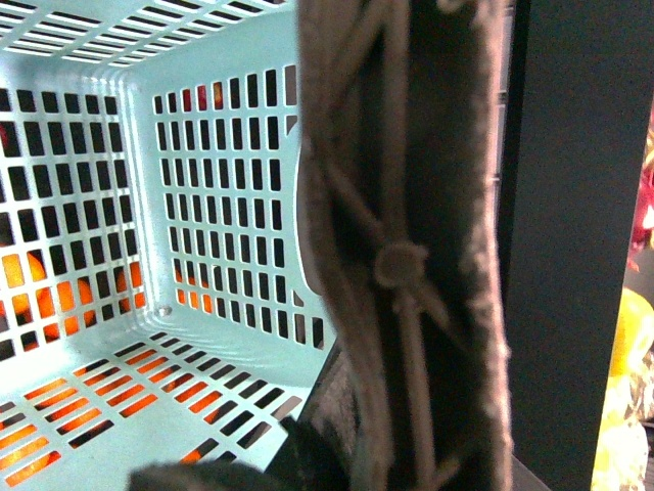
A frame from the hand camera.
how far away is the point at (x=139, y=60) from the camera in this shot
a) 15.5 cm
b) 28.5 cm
b) 28.5 cm
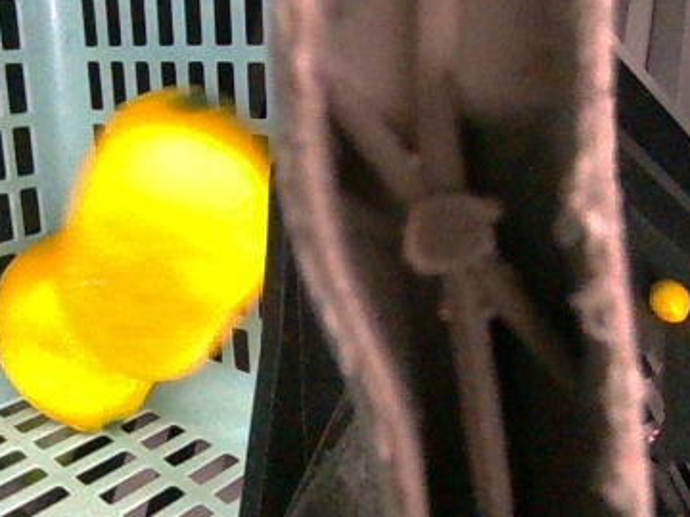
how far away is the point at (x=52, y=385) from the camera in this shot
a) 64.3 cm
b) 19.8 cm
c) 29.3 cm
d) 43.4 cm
c) 29.3 cm
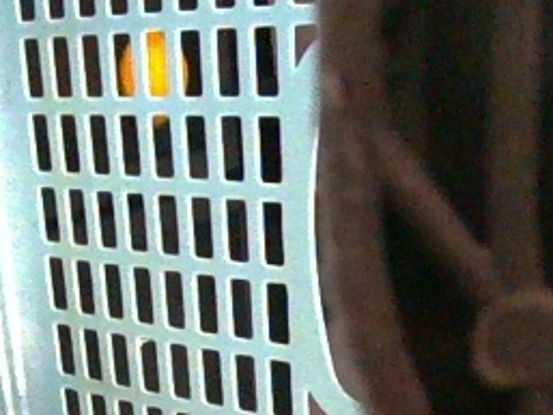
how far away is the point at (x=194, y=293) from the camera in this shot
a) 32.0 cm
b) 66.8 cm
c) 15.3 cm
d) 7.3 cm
a) 32.0 cm
